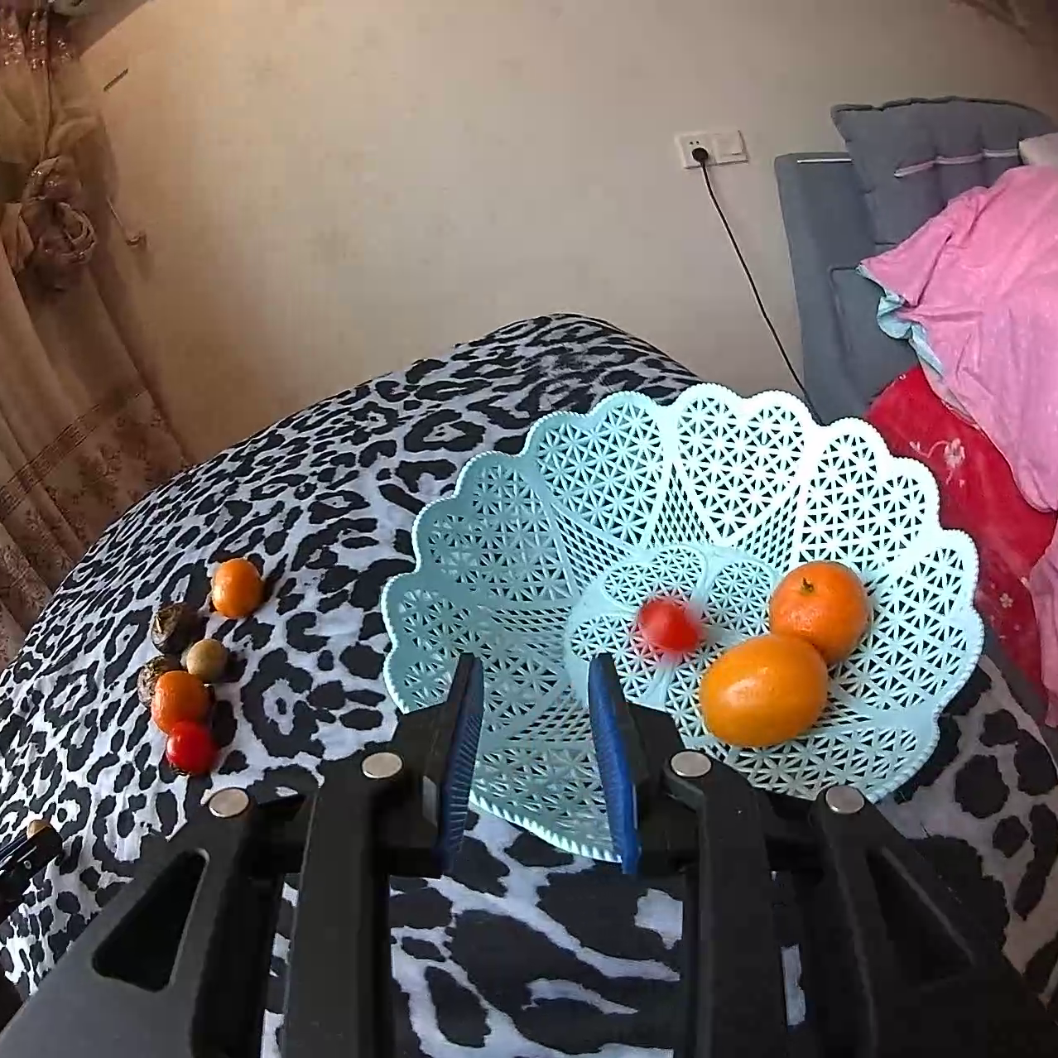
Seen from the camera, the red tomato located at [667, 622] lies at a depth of 19 centimetres.
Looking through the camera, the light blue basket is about 24 centimetres away.
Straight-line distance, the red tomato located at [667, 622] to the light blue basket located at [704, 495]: 9 centimetres.
